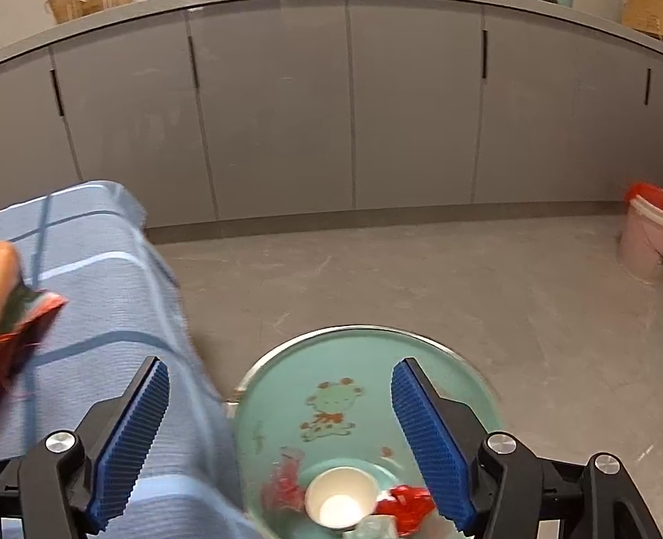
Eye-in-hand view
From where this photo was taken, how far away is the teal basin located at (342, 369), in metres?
0.378 metres
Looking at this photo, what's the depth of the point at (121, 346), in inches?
7.9 inches
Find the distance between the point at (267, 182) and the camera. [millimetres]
1156 millimetres
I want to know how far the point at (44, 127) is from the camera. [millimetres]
932 millimetres
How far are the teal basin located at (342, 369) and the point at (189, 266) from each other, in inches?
35.1 inches
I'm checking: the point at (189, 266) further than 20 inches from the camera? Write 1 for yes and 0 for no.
1
